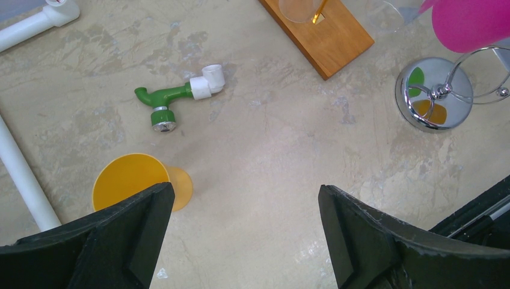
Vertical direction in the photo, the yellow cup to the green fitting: up.
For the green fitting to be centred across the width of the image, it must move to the right.
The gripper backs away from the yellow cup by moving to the right.
